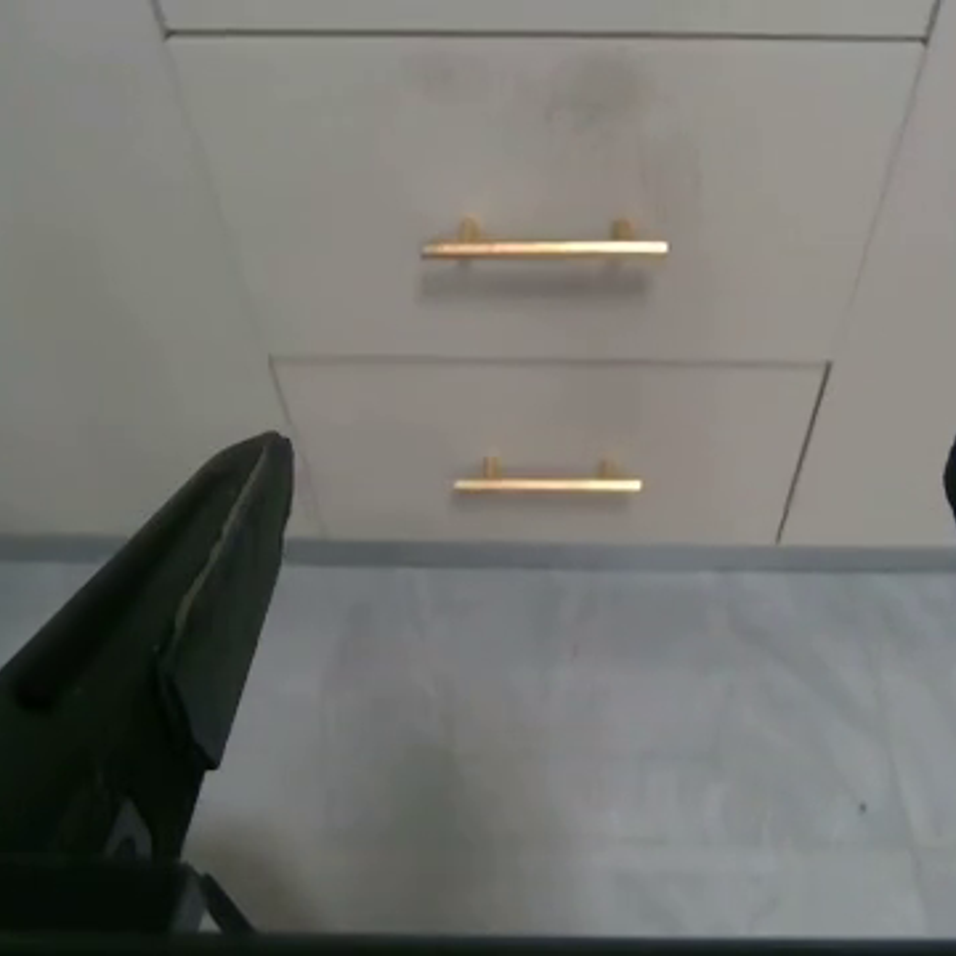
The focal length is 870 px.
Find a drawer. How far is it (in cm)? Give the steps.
Location: (386, 136)
Endpoints: (218, 196), (876, 201)
Size in pixels = √((876 - 218)² + (201 - 196)²) = 658 px
Real size ≈ 40.5 cm
Distance = focal length · real size / size in pixels = 870 · 40.5 / 658 = 53.5 cm
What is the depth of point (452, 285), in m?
0.585
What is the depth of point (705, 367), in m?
0.642
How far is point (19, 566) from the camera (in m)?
0.836
